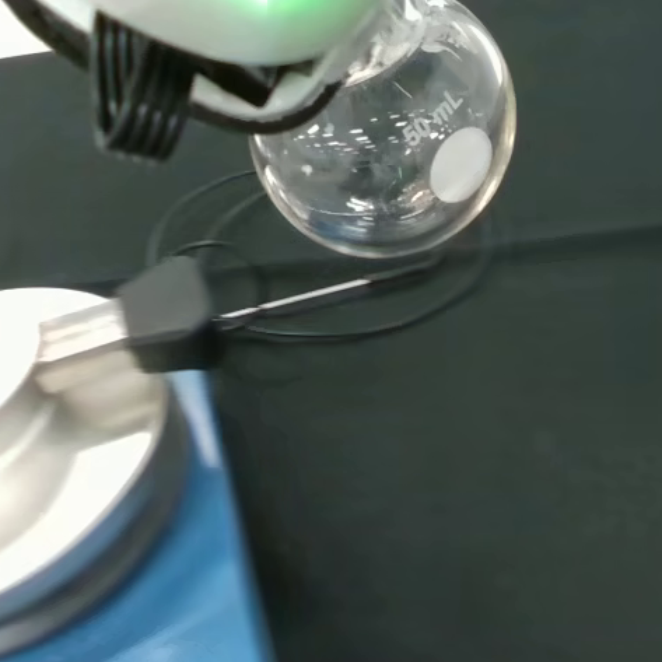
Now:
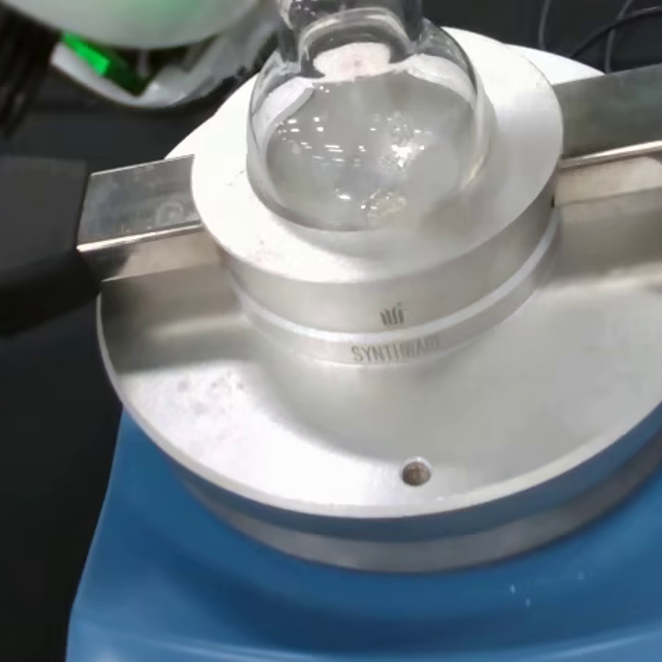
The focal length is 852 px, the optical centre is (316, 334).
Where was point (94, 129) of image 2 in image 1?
out of view
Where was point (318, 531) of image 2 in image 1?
out of view
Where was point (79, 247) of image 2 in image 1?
out of view
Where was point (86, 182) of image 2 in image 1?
out of view
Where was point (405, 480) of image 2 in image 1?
out of view
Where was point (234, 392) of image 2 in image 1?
out of view
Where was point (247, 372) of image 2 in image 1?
out of view
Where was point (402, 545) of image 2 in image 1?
out of view
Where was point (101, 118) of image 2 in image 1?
out of view
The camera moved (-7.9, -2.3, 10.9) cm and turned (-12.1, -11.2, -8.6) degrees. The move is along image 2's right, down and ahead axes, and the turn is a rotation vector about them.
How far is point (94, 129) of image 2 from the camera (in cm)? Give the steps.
In image 1: out of view, so can't triangulate
Estimated depth ≈ 39.9 cm
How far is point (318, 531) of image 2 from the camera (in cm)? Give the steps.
In image 1: out of view, so can't triangulate
Estimated depth ≈ 17.6 cm
